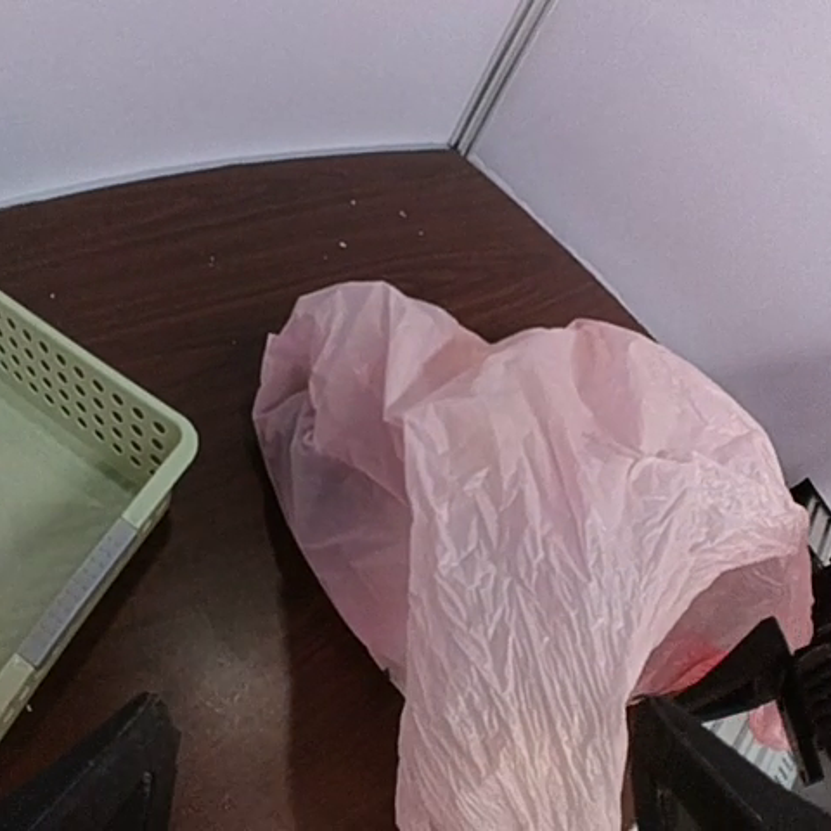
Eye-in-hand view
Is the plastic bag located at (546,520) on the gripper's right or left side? right
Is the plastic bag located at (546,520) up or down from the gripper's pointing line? down
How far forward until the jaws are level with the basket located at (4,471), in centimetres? 20.2
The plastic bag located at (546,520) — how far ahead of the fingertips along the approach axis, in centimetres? 10.8
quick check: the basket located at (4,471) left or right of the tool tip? left
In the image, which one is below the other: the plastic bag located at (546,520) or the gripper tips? the gripper tips
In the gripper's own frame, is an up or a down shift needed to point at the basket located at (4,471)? down
